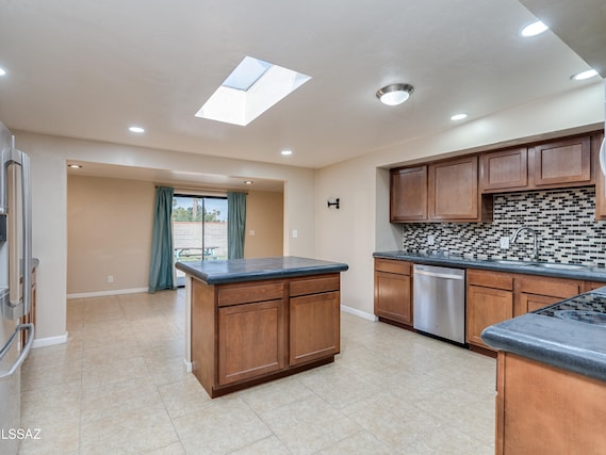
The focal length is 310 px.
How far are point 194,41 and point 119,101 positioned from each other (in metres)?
1.17

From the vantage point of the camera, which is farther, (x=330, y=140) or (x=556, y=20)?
(x=330, y=140)

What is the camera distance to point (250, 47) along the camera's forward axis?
1747 millimetres

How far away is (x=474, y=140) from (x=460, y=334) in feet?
6.43

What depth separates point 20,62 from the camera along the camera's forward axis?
1.83 meters

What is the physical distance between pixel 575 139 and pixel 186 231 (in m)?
5.97

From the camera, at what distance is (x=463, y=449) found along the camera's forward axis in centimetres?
180

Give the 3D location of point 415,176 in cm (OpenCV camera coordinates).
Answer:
(144, -66, 407)

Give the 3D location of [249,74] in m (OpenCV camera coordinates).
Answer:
(-0.47, -1.35, 2.71)

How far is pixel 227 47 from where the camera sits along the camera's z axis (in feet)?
5.72

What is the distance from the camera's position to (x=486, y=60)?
196 cm

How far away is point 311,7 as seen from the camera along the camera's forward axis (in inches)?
57.2

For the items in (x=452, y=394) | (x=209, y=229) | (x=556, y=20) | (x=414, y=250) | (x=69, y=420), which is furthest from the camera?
(x=209, y=229)

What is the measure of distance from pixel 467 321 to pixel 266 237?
190 inches

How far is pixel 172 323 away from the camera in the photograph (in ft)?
13.1

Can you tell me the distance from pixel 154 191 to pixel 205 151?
2384mm

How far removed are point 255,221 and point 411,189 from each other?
391 centimetres

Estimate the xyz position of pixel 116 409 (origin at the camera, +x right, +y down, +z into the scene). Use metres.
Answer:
(-1.29, 1.25, 2.08)

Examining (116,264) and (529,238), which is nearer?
(529,238)

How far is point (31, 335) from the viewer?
161cm

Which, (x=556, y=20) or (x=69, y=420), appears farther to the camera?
(x=69, y=420)

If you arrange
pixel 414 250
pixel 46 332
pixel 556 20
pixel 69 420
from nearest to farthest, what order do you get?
pixel 556 20
pixel 69 420
pixel 46 332
pixel 414 250

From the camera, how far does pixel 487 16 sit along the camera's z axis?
5.08 ft
